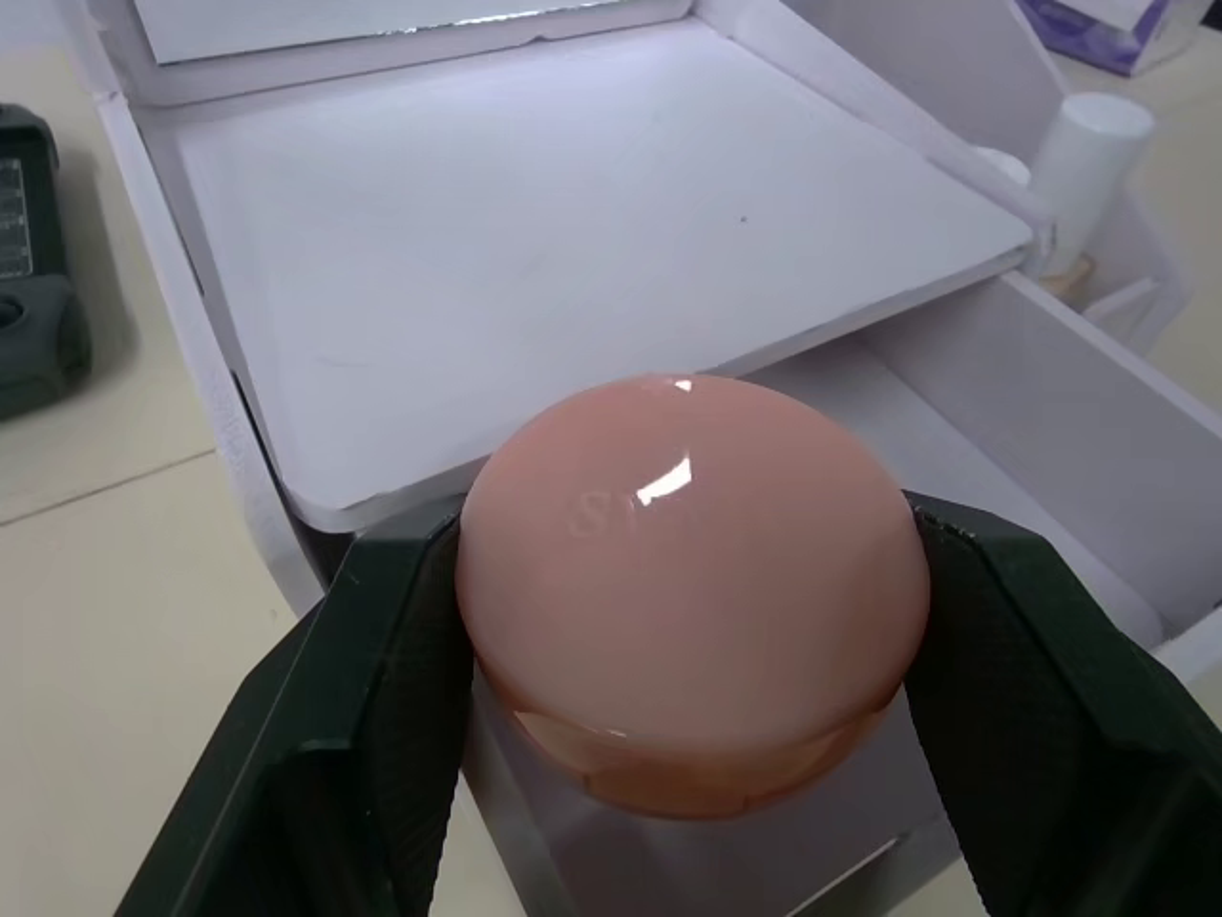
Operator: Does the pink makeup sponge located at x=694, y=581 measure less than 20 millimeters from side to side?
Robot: no
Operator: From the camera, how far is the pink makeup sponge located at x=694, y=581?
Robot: Around 83 millimeters.
